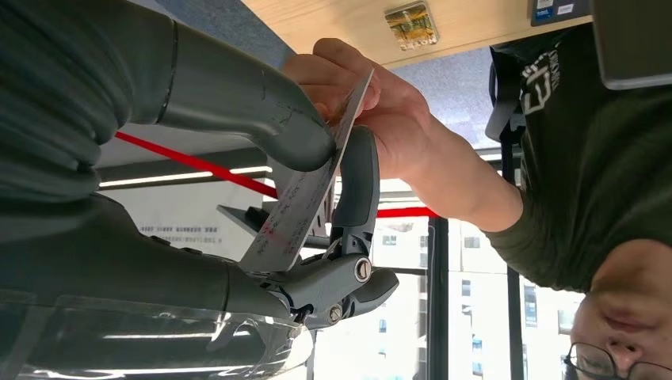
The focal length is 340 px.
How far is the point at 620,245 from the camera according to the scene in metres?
0.523

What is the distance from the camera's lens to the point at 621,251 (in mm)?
517

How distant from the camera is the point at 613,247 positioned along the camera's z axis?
1.744 ft

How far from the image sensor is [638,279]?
482 millimetres

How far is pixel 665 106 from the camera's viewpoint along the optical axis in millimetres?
485

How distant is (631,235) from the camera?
514 mm

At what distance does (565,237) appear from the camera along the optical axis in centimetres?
57.8

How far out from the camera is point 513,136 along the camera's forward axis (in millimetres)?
915

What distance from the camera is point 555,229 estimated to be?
1.944ft
